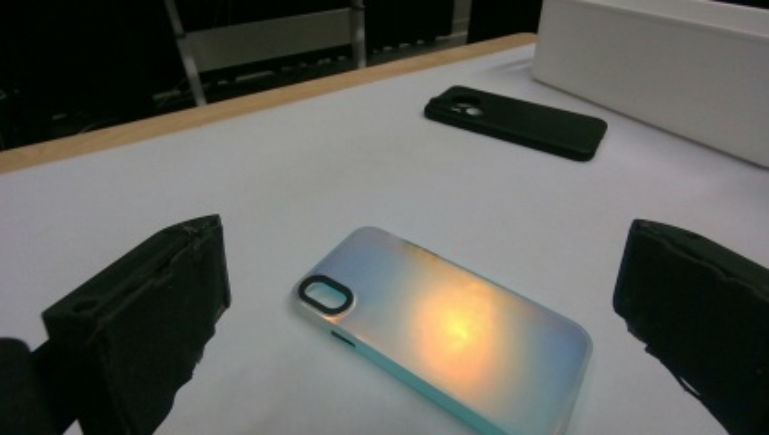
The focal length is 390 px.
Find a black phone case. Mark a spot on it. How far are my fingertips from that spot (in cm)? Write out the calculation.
Where the fingertips would meet: at (420, 240), depth ~ 11.2 cm
Black phone case: at (515, 122), depth ~ 36.4 cm
Ahead = object depth - fingertip depth = 36.4 - 11.2 = 25.2 cm
Right of the fingertips ~ 11.3 cm
Down from the fingertips ~ -9.5 cm
Distance = sqrt(ahead**2 + right**2 + down**2) = sqrt(25.2**2 + 11.3**2 + (-9.5)**2) = 29.2 cm
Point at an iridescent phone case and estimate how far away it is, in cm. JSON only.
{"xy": [445, 338], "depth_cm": 19.2}
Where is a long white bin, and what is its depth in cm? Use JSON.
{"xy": [662, 62], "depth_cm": 34.7}
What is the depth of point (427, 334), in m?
0.19
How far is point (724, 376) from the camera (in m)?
0.07
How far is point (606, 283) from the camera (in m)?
0.23
